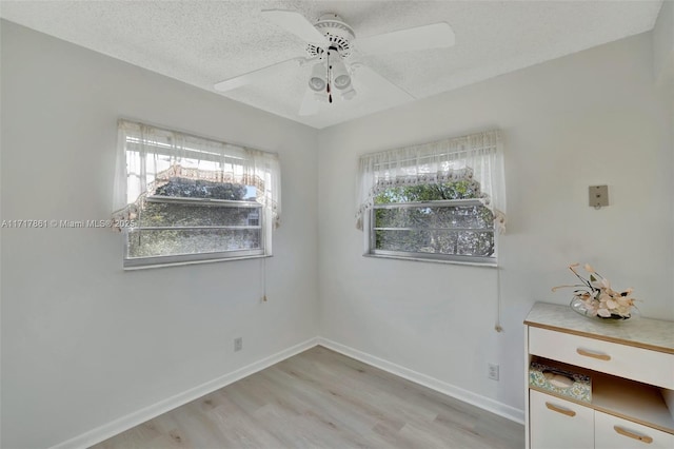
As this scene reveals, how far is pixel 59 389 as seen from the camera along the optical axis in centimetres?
182

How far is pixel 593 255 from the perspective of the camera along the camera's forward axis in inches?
73.9

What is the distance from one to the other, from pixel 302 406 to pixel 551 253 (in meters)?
2.12

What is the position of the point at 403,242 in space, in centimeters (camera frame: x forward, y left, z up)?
(286, -65, -18)

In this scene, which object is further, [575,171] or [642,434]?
[575,171]

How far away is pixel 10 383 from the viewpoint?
167 cm

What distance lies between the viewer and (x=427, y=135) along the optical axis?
2605mm

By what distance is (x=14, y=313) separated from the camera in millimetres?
1677

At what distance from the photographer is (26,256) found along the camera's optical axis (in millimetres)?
1715

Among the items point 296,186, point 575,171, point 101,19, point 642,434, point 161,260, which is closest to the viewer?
point 642,434

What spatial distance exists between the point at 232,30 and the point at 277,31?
0.26m

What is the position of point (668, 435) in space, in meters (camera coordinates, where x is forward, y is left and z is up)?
(1.34, -1.50, -0.96)

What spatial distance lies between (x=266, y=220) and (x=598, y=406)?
8.91 ft

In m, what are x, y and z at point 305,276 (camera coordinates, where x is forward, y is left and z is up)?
(3.35, 0.35, -0.59)

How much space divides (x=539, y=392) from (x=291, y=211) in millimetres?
2490

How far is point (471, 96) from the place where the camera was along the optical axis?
2.37m

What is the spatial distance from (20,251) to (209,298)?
1.19m

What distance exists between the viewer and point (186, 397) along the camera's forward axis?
2.35m

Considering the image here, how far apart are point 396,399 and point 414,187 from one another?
1801 millimetres

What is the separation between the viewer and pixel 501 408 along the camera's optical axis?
218cm

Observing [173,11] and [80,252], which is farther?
[80,252]

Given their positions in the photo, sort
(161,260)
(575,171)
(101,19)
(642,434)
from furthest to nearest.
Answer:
1. (161,260)
2. (575,171)
3. (101,19)
4. (642,434)
